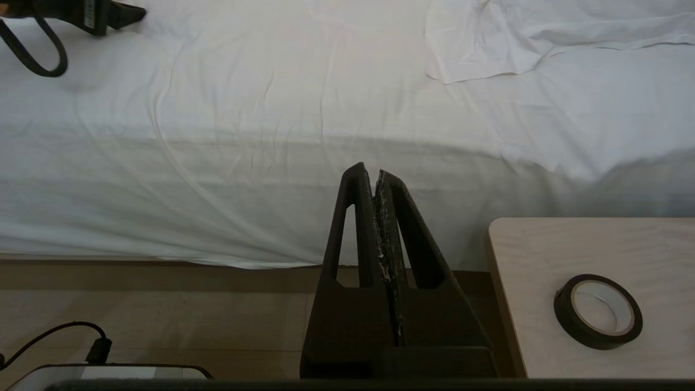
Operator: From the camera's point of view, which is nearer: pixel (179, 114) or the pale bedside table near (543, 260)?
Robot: Looks like the pale bedside table near (543, 260).
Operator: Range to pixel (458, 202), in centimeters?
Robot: I'd say 39.5 centimeters.
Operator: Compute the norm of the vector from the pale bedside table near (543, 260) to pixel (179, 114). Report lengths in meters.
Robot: About 0.394 meters, straight-line.
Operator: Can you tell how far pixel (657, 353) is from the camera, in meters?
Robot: Depth: 0.270 meters.
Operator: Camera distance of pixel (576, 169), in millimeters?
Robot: 361 millimeters, roughly.
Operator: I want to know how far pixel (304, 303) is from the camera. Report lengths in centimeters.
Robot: About 83.3 centimeters.
